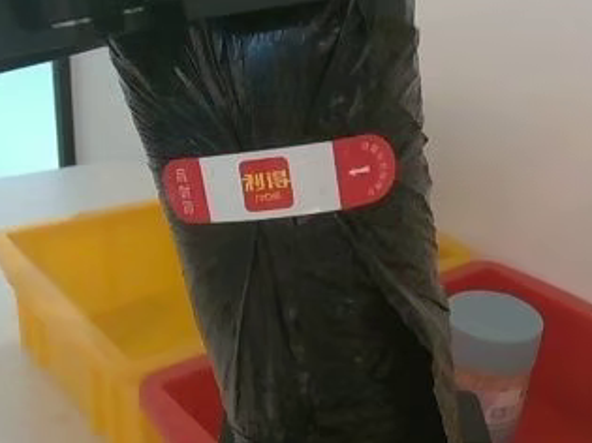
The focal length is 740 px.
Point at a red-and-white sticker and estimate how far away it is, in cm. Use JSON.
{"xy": [342, 173], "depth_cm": 11.4}
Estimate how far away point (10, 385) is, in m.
0.416
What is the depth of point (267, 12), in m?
0.104
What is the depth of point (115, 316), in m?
0.486
